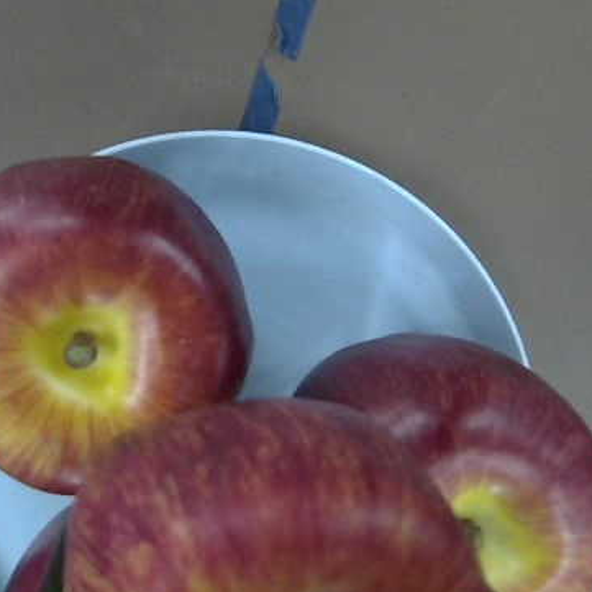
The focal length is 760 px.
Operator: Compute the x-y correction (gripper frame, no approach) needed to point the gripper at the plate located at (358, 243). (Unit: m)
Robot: 0.034 m to the right; 0.064 m up
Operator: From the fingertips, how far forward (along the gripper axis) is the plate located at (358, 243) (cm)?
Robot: 6.4 cm
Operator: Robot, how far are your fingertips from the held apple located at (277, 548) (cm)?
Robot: 5.8 cm
